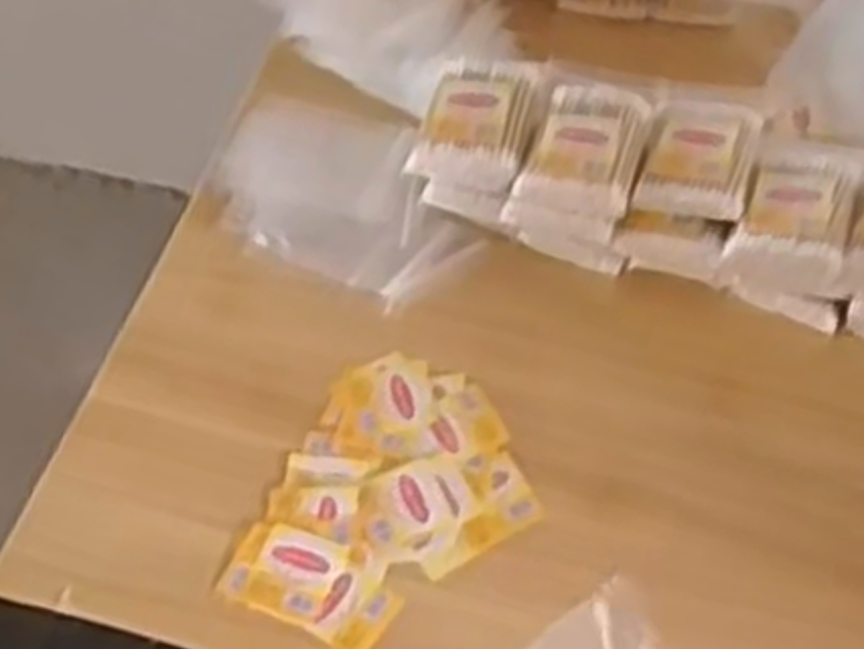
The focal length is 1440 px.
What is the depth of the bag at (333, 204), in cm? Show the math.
Edges: (227, 145), (476, 251)
Physical span ≈ 15.4 cm
Span in pixels = √((476 − 227)² + (251 − 145)²) = 271 px
Distance from the camera = focal length × physical span ÷ span in pixels = 1440 × 15.4 ÷ 271 = 81.8 cm
